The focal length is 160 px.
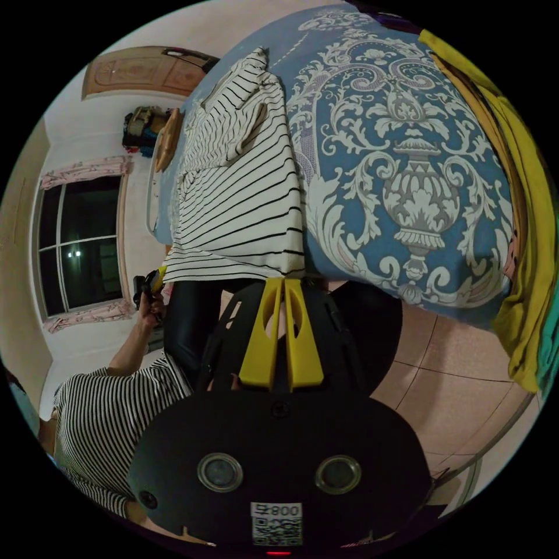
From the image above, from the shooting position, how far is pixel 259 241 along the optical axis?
34.0cm

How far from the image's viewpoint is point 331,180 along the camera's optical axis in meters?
0.23

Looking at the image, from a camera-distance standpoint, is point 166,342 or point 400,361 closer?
point 166,342

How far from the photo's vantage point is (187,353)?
52.1 centimetres

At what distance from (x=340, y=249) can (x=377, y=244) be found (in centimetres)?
5.7

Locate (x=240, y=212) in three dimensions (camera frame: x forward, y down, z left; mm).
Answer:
(380, -184, 102)

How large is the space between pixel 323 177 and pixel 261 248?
18.8cm

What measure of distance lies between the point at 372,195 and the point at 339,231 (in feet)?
0.24

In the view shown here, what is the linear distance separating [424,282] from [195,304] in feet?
2.37

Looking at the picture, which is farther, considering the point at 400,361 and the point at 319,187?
the point at 400,361

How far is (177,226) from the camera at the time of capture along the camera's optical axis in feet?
2.85

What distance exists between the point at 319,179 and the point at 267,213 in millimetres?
125

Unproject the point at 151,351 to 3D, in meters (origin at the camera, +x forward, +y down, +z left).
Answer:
(3.275, 1.722, 3.386)

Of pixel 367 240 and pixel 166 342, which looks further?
pixel 166 342

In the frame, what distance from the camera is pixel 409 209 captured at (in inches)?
6.26

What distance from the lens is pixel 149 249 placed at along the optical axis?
11.790 feet

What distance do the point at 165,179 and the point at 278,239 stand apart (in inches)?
65.30

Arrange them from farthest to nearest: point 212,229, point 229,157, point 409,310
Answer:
1. point 409,310
2. point 212,229
3. point 229,157

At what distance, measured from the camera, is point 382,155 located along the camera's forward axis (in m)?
0.16

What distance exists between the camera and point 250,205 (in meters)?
0.35

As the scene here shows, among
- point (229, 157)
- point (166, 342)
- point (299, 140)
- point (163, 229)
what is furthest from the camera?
point (163, 229)

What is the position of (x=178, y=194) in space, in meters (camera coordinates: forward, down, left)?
(0.817, -0.577, 0.646)

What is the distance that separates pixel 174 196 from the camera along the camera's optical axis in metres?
0.88
